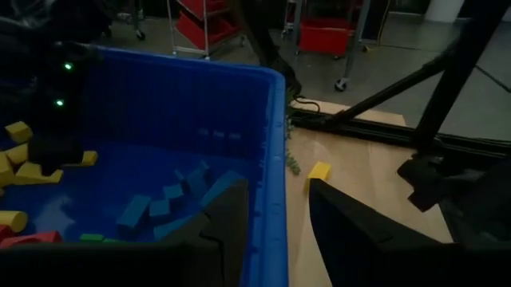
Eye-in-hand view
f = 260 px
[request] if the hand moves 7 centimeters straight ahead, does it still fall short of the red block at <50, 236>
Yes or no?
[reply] yes
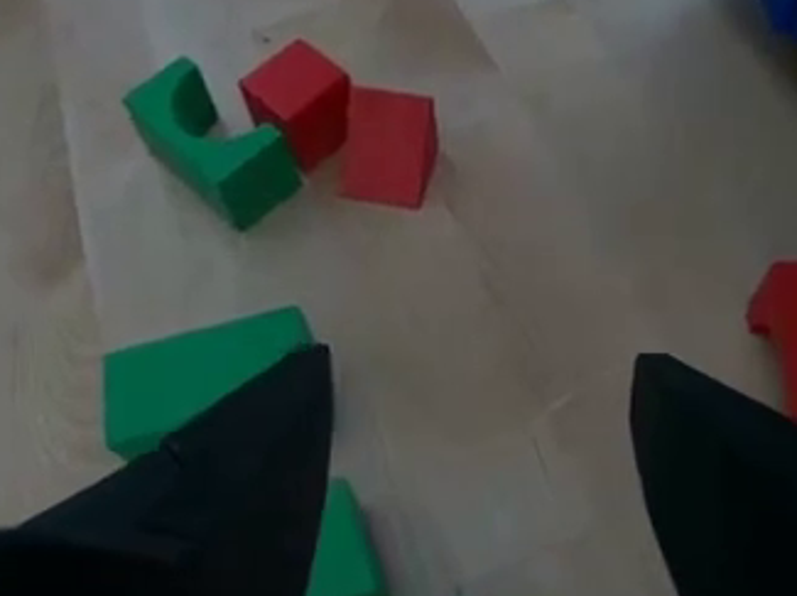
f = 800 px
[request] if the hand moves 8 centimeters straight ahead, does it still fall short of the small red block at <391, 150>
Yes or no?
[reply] yes
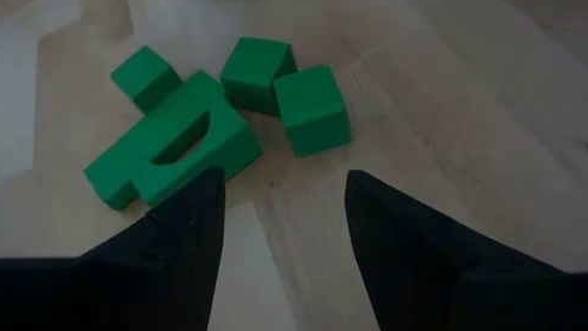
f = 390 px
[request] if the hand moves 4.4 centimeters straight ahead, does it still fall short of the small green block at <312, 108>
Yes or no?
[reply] yes
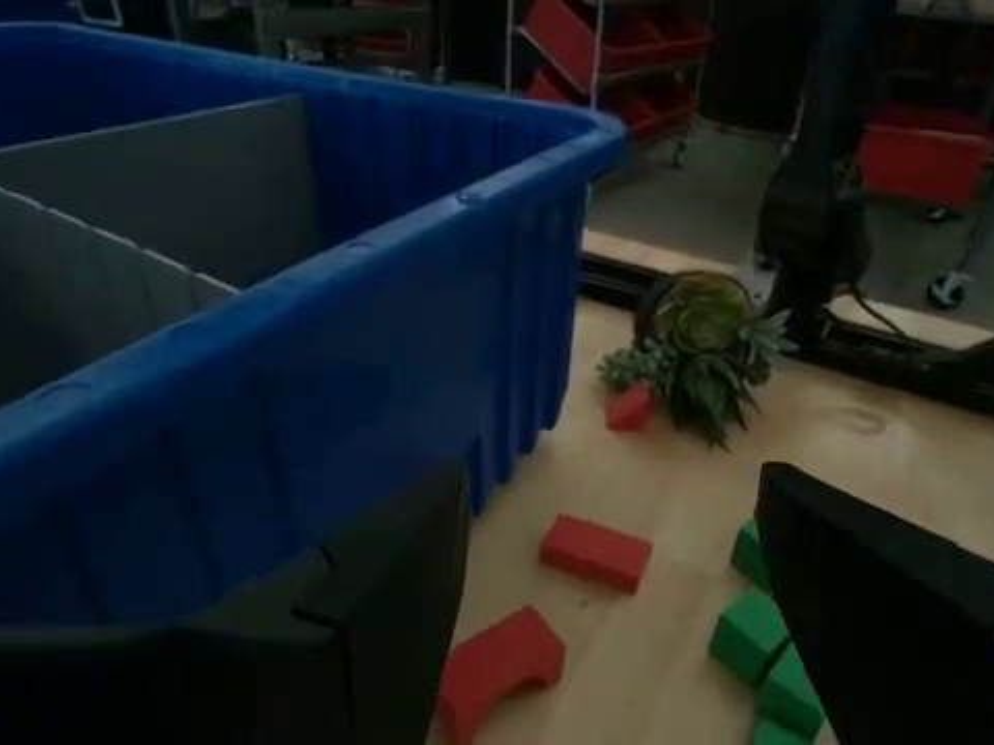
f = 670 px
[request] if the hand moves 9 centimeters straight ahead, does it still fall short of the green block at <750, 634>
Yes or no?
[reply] yes
